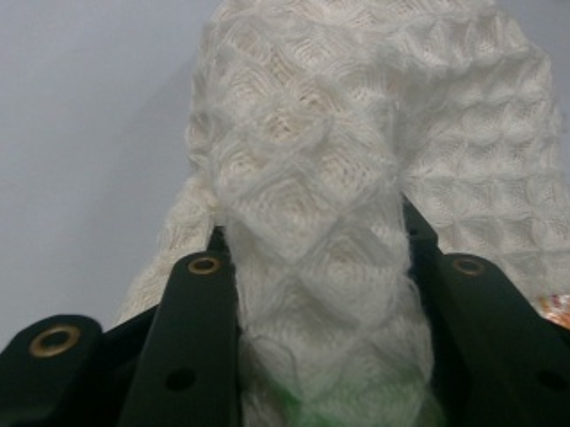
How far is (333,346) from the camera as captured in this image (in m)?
0.064

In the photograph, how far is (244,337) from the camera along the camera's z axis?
0.067 m

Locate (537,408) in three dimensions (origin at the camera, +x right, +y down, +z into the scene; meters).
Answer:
(0.031, 0.024, 0.046)

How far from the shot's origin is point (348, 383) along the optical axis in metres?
0.064

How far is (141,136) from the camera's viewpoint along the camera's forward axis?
137mm

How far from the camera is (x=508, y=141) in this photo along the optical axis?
0.108 m

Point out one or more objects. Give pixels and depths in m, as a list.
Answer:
- cloth (317,267): 0.066 m

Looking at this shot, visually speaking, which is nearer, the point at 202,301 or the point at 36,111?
the point at 202,301

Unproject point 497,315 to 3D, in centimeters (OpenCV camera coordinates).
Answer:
(3.5, 1.7, 6.2)

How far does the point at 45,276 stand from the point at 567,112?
0.637 ft

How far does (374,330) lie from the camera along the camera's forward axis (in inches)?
2.53

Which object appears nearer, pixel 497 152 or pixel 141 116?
pixel 497 152

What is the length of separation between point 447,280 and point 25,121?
0.146m

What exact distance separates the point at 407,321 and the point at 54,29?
168mm

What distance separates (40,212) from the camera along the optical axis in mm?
126

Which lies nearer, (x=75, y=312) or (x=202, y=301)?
(x=202, y=301)

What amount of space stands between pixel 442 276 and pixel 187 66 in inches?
4.81

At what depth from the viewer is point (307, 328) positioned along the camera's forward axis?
6.5 centimetres
